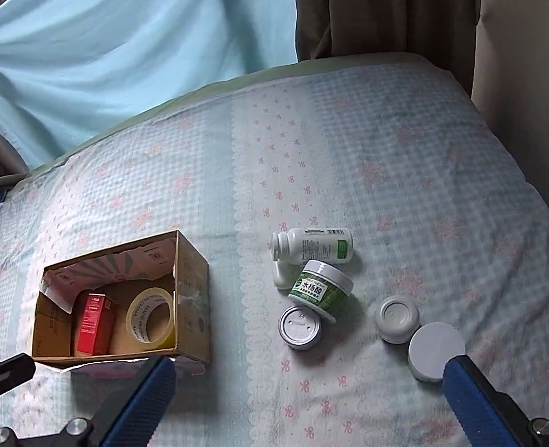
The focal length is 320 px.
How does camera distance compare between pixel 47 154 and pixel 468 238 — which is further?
pixel 47 154

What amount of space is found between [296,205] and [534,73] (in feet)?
2.01

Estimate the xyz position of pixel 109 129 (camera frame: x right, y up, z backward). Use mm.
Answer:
(-519, 306, -871)

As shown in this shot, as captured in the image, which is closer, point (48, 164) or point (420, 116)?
point (420, 116)

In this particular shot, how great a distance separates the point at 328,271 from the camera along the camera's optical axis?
37.4cm

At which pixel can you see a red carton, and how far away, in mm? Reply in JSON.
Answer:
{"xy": [96, 324], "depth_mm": 447}

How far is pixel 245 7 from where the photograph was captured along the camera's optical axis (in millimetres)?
809

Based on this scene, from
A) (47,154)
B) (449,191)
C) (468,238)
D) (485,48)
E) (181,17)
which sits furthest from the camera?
(47,154)

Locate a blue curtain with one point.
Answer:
[127, 19]

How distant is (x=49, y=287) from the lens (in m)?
0.47

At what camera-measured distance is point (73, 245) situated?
2.046 ft

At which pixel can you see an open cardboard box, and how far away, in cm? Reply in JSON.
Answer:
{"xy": [194, 288], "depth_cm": 42.1}

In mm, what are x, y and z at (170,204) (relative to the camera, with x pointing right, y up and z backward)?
(-200, 40, -590)

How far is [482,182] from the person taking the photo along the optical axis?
1.462 ft

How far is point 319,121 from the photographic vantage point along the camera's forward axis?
610 millimetres

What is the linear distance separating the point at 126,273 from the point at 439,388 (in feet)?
1.65

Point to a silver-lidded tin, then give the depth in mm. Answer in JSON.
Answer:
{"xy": [301, 327], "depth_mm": 373}

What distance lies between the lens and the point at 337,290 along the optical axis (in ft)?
1.21

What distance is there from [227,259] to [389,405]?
32.0 cm

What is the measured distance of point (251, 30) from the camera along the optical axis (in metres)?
0.88

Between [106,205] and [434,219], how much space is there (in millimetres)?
663

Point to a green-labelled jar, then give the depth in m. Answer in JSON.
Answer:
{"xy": [321, 290], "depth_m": 0.365}
